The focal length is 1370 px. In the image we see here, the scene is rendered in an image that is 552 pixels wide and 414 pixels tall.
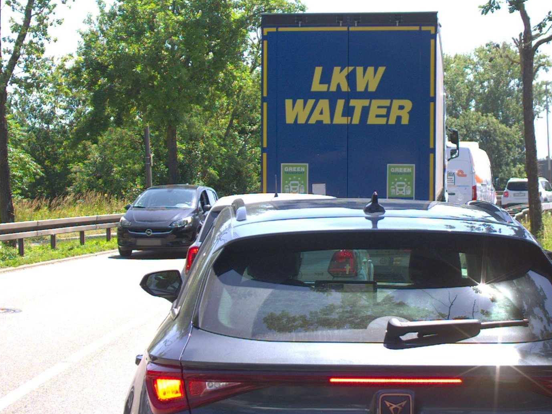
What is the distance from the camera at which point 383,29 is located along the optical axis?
19816mm

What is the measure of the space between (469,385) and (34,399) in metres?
6.44

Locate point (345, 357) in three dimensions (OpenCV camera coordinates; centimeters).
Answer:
(20, 44, 400)

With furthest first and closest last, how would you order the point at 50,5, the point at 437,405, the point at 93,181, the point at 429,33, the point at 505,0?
the point at 93,181 → the point at 50,5 → the point at 429,33 → the point at 505,0 → the point at 437,405

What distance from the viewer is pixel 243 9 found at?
4089 centimetres

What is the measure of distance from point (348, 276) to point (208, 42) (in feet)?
114

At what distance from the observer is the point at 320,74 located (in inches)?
785

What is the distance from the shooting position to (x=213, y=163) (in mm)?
53608

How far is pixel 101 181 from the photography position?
180 feet

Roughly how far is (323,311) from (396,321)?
0.73ft

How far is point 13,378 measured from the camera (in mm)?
10759

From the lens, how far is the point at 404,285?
4279 millimetres

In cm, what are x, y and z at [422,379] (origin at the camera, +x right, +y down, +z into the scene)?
(42, 49, 392)

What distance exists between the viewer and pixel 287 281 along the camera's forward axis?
4.34 meters

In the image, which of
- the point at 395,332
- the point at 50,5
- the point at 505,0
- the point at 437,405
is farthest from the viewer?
the point at 50,5

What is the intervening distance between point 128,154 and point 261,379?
50.0m

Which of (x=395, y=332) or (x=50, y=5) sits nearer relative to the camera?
(x=395, y=332)

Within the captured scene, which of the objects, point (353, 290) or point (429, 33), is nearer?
point (353, 290)

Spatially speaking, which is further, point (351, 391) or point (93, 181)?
point (93, 181)

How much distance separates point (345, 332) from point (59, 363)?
7.87 m

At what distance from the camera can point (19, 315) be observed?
51.3ft

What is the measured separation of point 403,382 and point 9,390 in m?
6.90

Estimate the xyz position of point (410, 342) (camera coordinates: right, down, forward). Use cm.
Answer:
(39, 39, 398)
